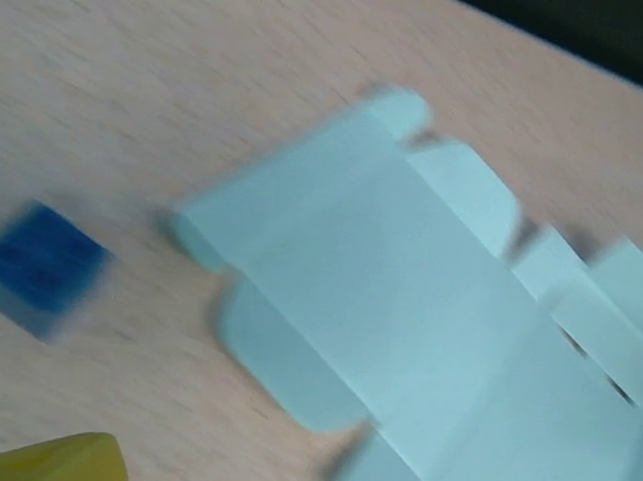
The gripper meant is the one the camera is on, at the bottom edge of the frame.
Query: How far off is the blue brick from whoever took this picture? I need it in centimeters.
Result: 19.5
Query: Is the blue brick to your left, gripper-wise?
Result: yep
